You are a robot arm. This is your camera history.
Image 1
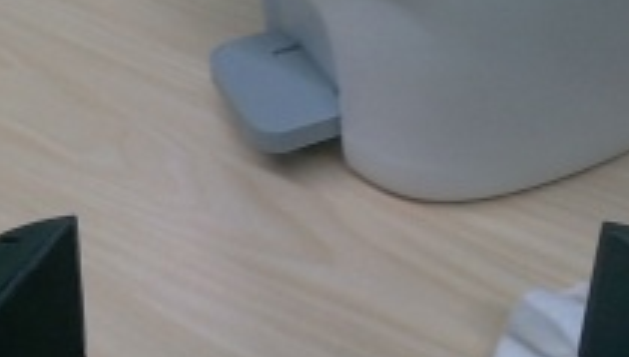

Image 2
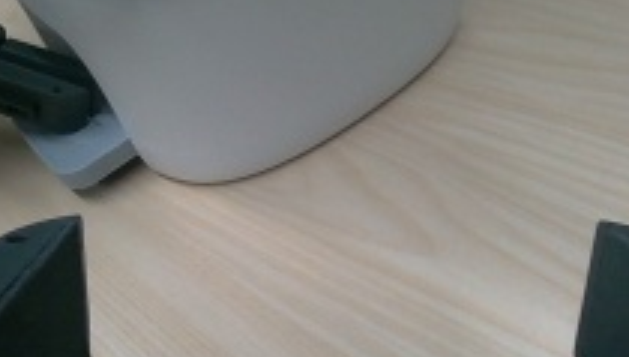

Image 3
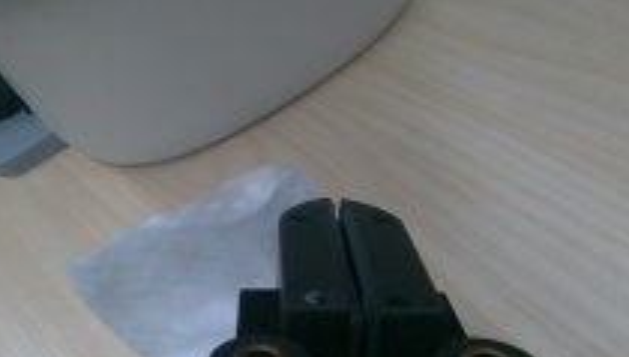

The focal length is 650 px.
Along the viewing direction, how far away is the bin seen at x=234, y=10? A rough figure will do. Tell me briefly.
8 inches.
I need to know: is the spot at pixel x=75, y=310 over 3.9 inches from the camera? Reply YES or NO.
YES
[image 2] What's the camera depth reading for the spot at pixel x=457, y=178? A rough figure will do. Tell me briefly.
Looks like 10 inches.
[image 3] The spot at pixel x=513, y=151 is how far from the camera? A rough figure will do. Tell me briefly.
Its depth is about 9 inches.
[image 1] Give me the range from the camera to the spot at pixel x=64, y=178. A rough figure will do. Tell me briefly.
Around 11 inches.
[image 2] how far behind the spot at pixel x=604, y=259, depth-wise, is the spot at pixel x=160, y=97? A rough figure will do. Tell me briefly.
Looks like 5 inches.
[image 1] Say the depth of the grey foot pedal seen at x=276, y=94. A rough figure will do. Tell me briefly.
Maybe 10 inches.
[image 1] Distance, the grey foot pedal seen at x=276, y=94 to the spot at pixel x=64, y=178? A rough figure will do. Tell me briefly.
Roughly 4 inches.
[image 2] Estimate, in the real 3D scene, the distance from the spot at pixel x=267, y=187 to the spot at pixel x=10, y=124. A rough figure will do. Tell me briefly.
Estimated: 6 inches.
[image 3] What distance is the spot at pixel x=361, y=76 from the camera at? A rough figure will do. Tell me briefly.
Approximately 11 inches.
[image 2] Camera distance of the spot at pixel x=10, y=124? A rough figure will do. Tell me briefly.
Roughly 13 inches.
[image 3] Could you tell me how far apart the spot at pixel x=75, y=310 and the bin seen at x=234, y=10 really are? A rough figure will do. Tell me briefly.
Looks like 5 inches.
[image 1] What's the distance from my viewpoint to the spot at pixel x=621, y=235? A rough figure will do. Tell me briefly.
4 inches.
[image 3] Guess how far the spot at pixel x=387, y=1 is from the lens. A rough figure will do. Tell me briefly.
The spot at pixel x=387, y=1 sits about 10 inches away.
